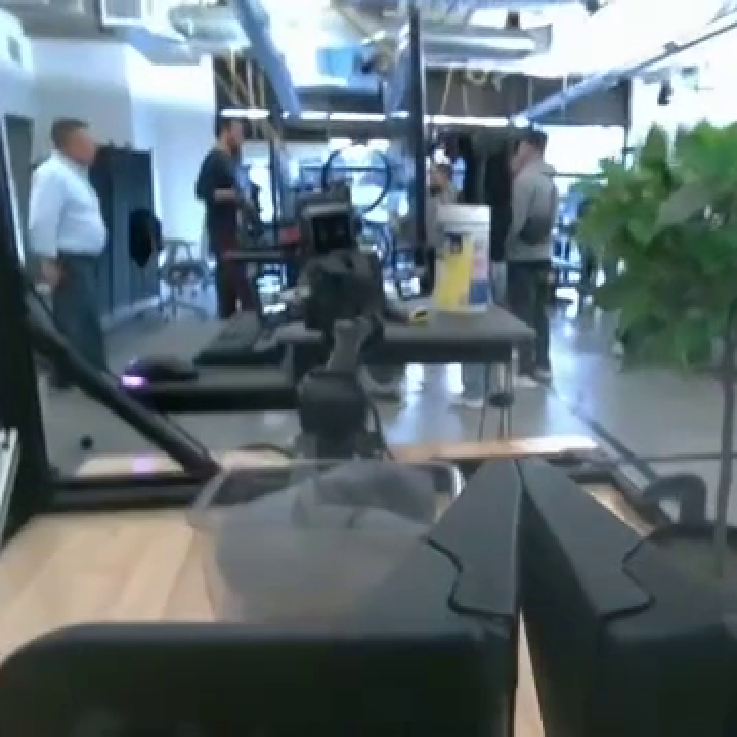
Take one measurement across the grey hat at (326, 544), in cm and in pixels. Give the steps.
Physical size ≈ 20.7 cm
Edges: (219, 586), (437, 502)
Apparent size = √((437 − 219)² + (586 − 502)²) = 234 px
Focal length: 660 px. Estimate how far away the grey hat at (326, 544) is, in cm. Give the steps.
Distance from the camera = focal length × physical size ÷ apparent size = 660 × 20.7 ÷ 234 = 58.4 cm
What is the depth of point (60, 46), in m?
4.735
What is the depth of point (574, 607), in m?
0.071
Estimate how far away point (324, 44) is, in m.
4.853
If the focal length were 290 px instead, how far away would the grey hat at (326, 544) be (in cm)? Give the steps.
Distance from the camera = focal length × physical size ÷ apparent size = 290 × 20.7 ÷ 234 = 25.7 cm
